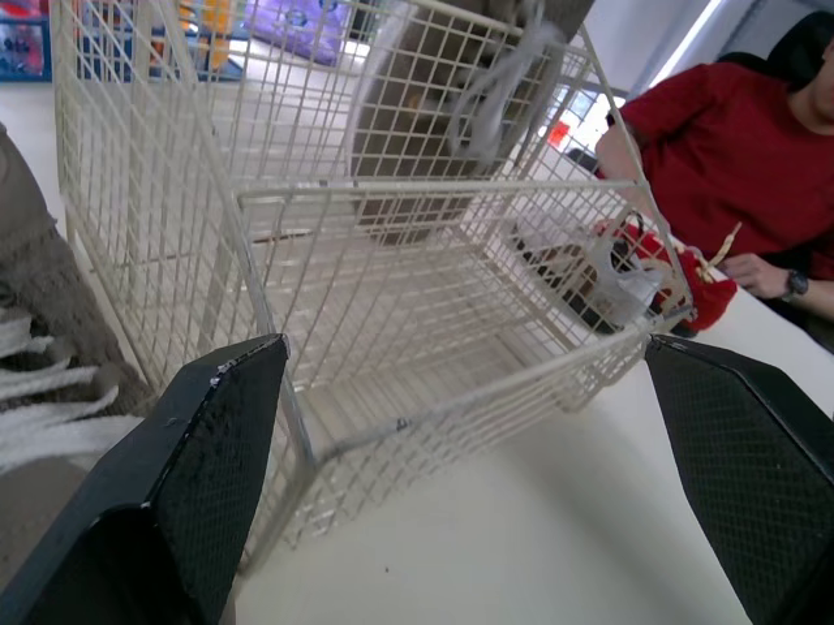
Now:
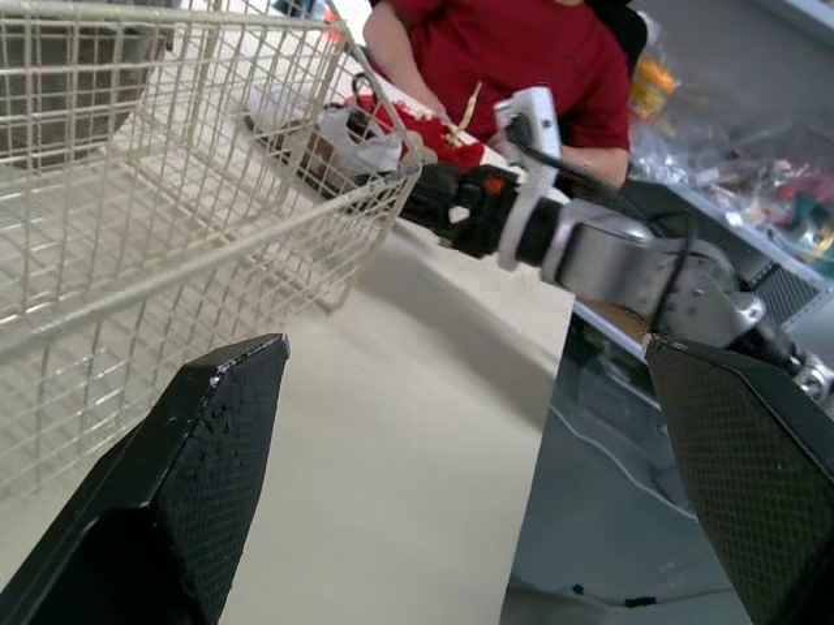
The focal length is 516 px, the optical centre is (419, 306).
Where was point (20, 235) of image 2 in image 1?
[373, 310]
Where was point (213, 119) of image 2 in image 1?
[495, 229]
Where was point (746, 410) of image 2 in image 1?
on the gripper
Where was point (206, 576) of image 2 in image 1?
on the gripper
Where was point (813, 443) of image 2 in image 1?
on the gripper
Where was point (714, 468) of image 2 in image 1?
on the gripper
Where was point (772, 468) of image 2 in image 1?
on the gripper
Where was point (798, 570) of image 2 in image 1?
on the gripper
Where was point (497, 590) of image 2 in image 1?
out of view
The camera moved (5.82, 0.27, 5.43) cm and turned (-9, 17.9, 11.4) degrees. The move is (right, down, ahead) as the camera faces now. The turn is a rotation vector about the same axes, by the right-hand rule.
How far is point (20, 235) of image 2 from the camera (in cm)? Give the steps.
In image 1: (373, 310)
Lens distortion: small
With the camera's turn undone = (373, 310) rotated by (9, -17.9, -11.4) degrees = (193, 252)
Parallax in x = 193 - 20 = 173 px
Pixels from centre = 193 - 419 = -226 px
Depth = (focal length * move right - pixels from centre * move ahead) / parallax = (516 * 5.82 - (-226) * 5.43) / 173 = (3003.12 - (-1227.18)) / 173 = 4230.3 / 173 = 24.5 cm
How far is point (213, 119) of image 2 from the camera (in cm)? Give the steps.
In image 1: (495, 229)
Lens distortion: small
With the camera's turn undone = (495, 229) rotated by (9, -17.9, -11.4) degrees = (307, 145)
Parallax in x = 307 - 213 = 94 px
Pixels from centre = 307 - 419 = -112 px
Depth = (focal length * move right - pixels from centre * move ahead) / parallax = (516 * 5.82 - (-112) * 5.43) / 94 = (3003.12 - (-608.16)) / 94 = 3611.28 / 94 = 38.4 cm
